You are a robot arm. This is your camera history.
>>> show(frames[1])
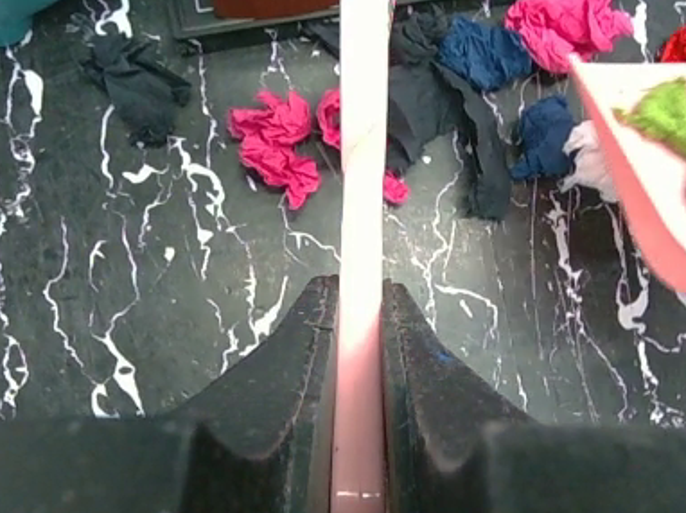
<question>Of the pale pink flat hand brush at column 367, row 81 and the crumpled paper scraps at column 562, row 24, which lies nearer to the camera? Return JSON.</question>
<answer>{"estimate": "pale pink flat hand brush"}</answer>
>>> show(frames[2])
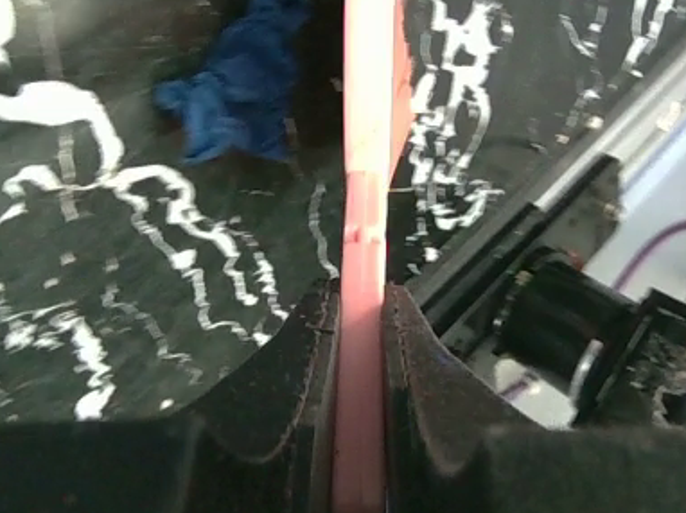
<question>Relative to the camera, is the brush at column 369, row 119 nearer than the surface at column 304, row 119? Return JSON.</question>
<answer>{"estimate": true}</answer>
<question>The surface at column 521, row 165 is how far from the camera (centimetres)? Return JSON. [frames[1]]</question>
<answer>{"estimate_cm": 40.4}</answer>
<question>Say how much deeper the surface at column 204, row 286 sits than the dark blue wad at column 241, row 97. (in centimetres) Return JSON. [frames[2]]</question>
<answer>{"estimate_cm": 5.0}</answer>
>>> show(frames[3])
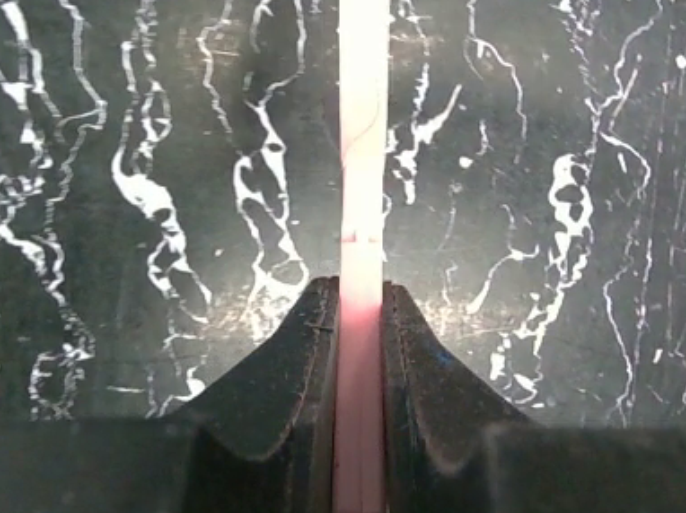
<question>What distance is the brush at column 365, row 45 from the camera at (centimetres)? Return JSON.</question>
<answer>{"estimate_cm": 13.7}</answer>
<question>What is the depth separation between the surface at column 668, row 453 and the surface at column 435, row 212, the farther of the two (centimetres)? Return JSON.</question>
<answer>{"estimate_cm": 32.6}</answer>
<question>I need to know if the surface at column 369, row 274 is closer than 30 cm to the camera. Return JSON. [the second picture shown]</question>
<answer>{"estimate": true}</answer>
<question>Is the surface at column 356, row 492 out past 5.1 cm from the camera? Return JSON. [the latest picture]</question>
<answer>{"estimate": true}</answer>
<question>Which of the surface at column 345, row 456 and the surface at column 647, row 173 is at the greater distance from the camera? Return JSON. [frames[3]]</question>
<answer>{"estimate": "surface at column 647, row 173"}</answer>
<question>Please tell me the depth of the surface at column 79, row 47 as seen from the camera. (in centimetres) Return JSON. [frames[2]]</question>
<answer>{"estimate_cm": 17.9}</answer>
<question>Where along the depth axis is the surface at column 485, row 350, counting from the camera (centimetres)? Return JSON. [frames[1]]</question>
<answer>{"estimate_cm": 39.7}</answer>
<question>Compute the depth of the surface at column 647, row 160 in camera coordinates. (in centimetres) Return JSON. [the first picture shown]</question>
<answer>{"estimate_cm": 31.0}</answer>
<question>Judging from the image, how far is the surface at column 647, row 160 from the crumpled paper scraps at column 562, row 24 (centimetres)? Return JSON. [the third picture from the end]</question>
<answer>{"estimate_cm": 13.2}</answer>
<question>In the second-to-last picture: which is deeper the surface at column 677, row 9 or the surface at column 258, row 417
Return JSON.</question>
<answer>{"estimate": "surface at column 677, row 9"}</answer>
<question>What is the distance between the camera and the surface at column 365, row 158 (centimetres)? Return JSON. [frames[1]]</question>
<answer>{"estimate_cm": 14.0}</answer>
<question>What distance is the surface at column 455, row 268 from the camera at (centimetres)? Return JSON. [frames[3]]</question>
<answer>{"estimate_cm": 36.6}</answer>
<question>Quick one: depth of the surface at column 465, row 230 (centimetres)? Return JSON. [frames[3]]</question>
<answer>{"estimate_cm": 36.4}</answer>
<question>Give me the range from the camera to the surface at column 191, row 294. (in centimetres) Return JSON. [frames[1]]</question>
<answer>{"estimate_cm": 38.9}</answer>
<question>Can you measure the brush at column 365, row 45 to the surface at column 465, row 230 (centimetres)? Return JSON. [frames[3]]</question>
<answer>{"estimate_cm": 23.6}</answer>
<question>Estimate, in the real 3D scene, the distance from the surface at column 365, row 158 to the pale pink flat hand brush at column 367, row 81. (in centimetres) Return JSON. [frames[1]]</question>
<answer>{"estimate_cm": 1.6}</answer>
